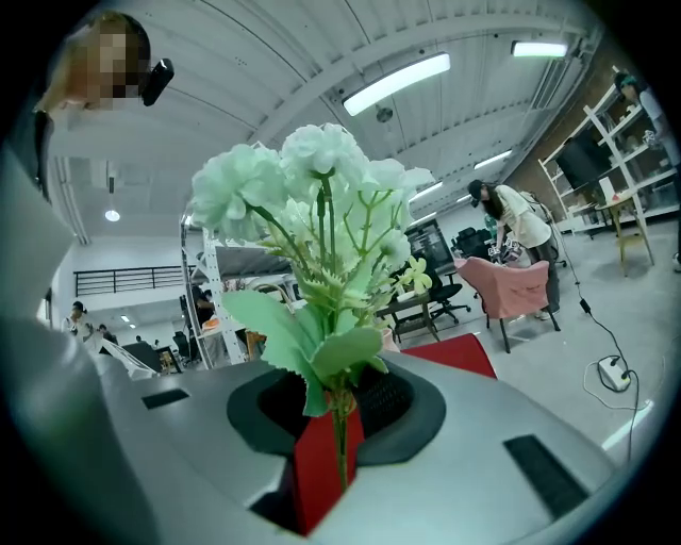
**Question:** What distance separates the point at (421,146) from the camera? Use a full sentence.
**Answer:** Looking through the camera, the point at (421,146) is about 2.365 meters away.

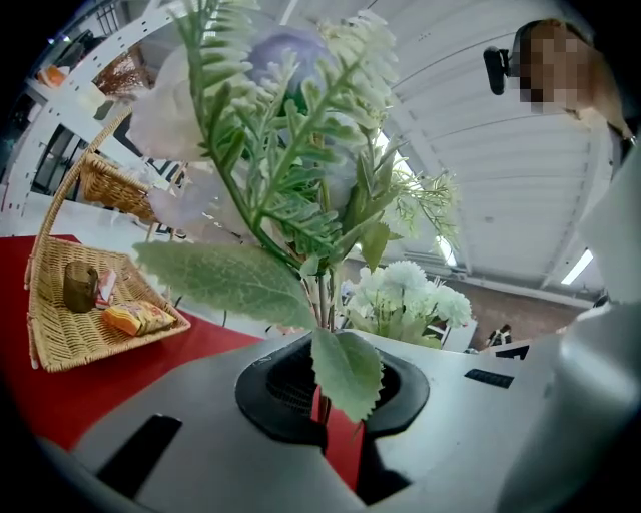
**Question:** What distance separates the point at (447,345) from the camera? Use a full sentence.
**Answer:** Looking through the camera, the point at (447,345) is about 2.522 meters away.

